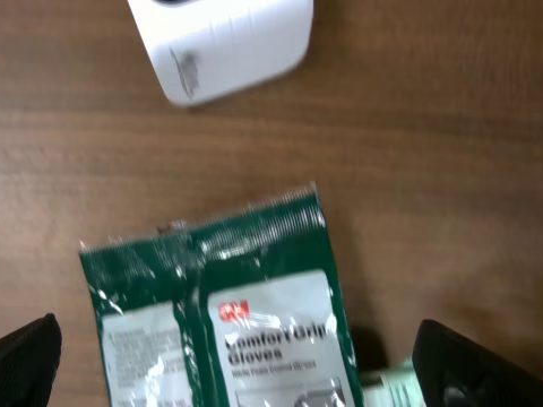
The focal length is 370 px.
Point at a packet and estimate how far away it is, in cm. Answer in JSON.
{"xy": [216, 293], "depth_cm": 18.5}
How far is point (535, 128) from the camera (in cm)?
23.1
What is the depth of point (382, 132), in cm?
23.1
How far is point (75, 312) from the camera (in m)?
0.214
